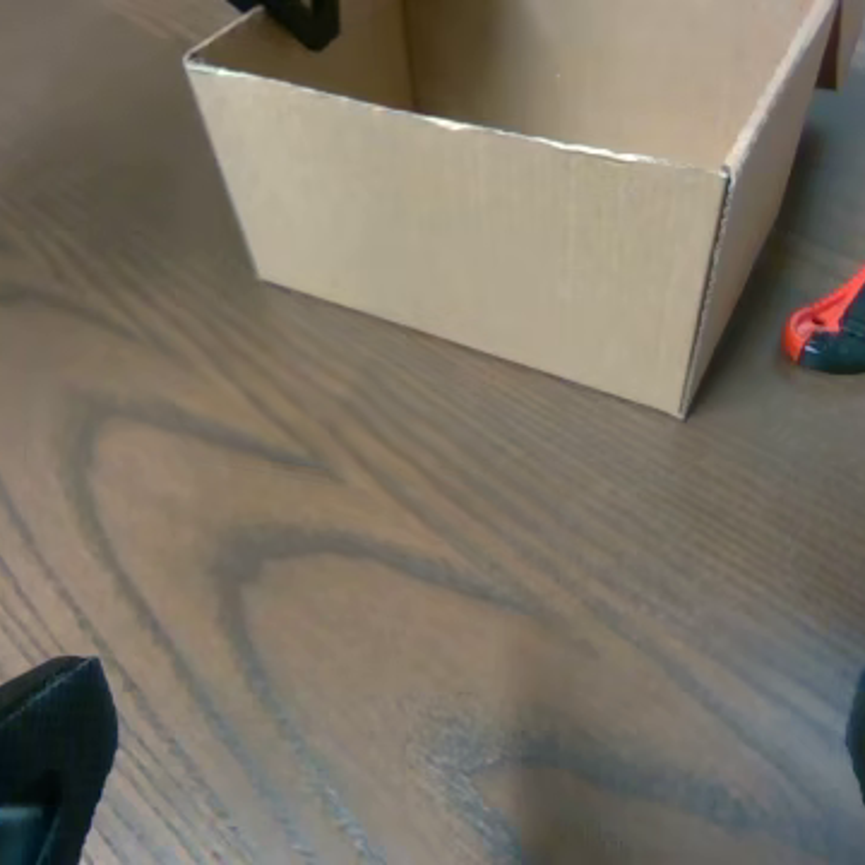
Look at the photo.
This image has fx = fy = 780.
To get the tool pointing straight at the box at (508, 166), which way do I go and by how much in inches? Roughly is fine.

Right 0 in, up 2 in.

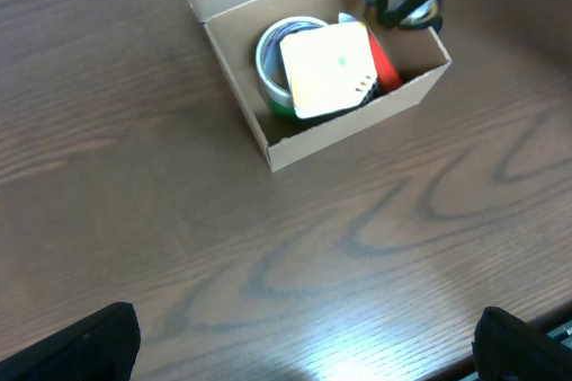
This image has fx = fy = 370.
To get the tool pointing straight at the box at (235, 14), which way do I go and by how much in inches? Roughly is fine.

Left 3 in, up 3 in.

